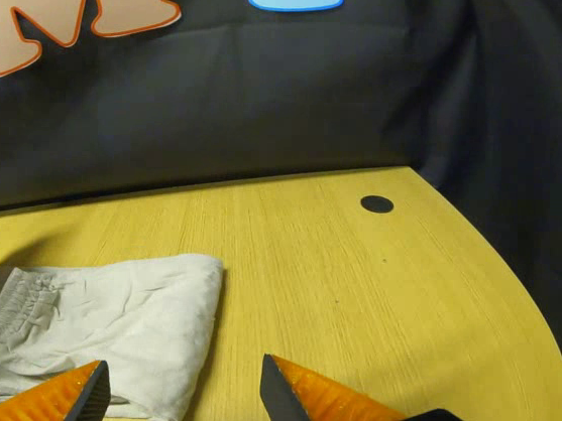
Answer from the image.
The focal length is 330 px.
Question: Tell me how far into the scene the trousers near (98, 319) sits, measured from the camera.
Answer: Roughly 24.6 centimeters from the viewpoint.

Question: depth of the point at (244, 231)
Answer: Maybe 41.1 centimeters.

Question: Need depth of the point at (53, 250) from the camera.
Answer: It's about 36.3 centimeters away.

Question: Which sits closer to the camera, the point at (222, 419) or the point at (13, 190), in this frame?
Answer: Going with the point at (222, 419).

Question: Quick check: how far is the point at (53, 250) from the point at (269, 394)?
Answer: About 39.5 centimeters, straight-line.

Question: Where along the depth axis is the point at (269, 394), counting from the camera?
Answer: I'd estimate 12.4 centimeters.

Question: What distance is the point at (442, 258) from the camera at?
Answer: Roughly 36.2 centimeters from the viewpoint.

